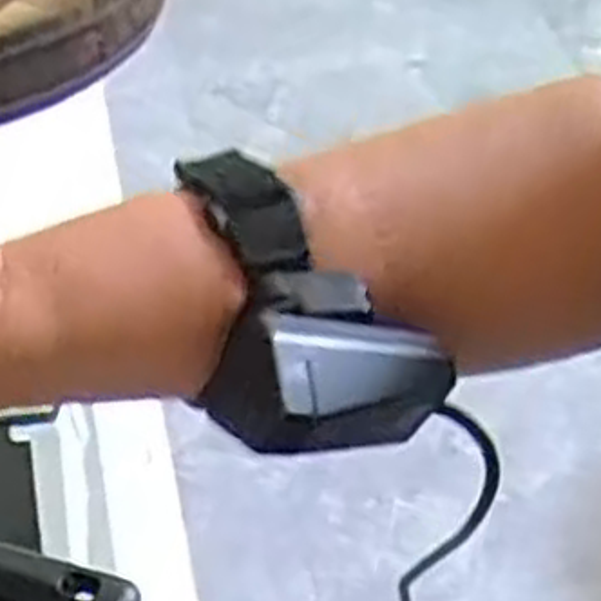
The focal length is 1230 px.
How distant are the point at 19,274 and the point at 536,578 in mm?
1546

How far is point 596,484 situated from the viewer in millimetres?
1963

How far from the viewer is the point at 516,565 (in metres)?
1.77

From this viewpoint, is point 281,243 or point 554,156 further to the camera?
point 554,156

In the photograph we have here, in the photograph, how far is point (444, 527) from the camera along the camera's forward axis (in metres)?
1.76

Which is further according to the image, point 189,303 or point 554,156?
point 554,156

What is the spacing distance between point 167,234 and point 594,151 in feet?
0.45

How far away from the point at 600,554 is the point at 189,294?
1.58 meters

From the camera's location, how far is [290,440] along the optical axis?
316 mm

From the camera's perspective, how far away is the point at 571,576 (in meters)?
1.77

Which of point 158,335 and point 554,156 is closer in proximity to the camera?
point 158,335

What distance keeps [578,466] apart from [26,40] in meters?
1.16

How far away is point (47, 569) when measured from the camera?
59.0 centimetres

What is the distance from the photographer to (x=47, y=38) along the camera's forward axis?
46.01 inches

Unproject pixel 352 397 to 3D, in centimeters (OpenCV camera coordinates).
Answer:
(1.4, 2.6, 32.5)

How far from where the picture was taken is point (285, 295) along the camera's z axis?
0.33 m

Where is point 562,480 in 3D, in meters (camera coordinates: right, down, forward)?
(0.414, 0.287, 1.971)

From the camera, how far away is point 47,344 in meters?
0.32

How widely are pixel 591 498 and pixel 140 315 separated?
175.3 cm

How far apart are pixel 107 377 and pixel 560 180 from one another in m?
0.15

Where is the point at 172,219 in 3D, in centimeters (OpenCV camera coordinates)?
(-3.5, -2.2, 33.6)
